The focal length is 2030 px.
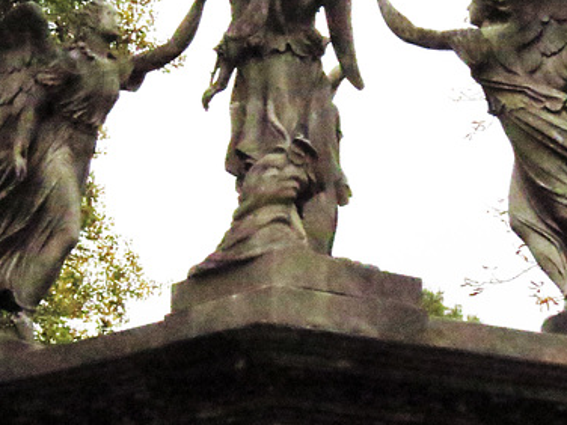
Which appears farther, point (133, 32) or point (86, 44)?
point (133, 32)

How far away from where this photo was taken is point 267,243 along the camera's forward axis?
940 centimetres

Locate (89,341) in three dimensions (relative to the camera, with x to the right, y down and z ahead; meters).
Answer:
(-0.97, 0.64, 10.11)

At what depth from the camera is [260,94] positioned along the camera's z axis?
33.4 feet

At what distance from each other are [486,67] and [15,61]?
2.72 meters

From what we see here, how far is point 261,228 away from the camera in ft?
31.1

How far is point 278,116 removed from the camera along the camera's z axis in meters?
10.1

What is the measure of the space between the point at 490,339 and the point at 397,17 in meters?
1.92

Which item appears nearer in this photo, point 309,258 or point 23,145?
point 309,258

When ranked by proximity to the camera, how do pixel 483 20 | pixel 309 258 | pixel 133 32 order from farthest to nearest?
pixel 133 32, pixel 483 20, pixel 309 258

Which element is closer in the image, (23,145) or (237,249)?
(237,249)

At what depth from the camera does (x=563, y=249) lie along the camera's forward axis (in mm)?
10660

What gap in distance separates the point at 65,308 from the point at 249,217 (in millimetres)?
12348

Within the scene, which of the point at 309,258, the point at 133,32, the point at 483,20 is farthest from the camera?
the point at 133,32

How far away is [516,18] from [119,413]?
119 inches

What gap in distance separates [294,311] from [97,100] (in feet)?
9.21

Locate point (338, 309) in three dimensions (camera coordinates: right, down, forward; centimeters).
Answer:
(25, 44, 911)

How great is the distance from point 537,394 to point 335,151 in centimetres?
163

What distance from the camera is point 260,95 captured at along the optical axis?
400 inches

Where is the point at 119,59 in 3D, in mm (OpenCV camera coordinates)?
(-927, -867, 11461)

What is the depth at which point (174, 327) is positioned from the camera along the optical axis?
9.50 m

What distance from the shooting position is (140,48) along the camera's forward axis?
24.1m

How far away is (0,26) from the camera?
11.7 m
